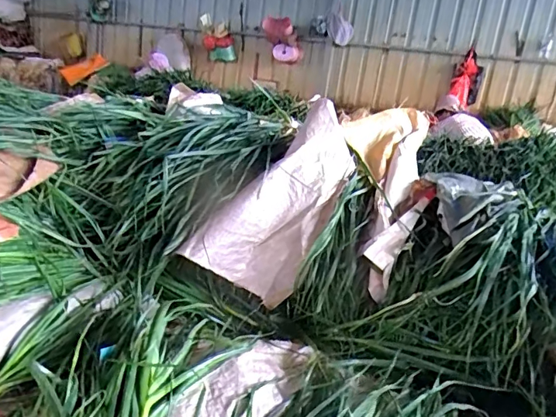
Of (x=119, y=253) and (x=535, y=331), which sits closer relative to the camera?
(x=535, y=331)

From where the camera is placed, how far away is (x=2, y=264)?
84.1 cm

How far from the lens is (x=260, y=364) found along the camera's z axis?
75.6 cm

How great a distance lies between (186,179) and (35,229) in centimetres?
34.1

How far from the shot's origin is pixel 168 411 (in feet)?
1.991

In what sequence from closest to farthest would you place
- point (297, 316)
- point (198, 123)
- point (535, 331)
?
point (535, 331), point (297, 316), point (198, 123)

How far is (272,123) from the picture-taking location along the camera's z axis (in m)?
1.400

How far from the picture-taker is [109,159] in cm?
115.6

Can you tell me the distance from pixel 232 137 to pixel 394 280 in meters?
0.546

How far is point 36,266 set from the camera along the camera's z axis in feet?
2.951

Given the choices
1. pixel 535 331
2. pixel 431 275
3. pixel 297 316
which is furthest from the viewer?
pixel 297 316

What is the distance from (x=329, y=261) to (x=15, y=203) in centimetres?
68.5

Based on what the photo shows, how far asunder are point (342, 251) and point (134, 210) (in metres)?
0.491

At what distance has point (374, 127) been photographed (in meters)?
1.300

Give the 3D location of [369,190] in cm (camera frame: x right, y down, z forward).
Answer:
(22.8, -4.5, 115.7)

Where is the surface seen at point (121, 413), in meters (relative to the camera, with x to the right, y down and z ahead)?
(-0.193, 0.253, 0.571)

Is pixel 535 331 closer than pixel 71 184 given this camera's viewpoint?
Yes

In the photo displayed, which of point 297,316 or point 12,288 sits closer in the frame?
point 12,288

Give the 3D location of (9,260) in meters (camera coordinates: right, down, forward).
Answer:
(-0.500, 0.098, 0.863)

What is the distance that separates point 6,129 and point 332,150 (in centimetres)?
73.3

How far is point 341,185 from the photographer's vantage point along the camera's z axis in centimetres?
111.6

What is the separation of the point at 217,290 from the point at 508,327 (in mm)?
634

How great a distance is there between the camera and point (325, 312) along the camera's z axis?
100.3 centimetres
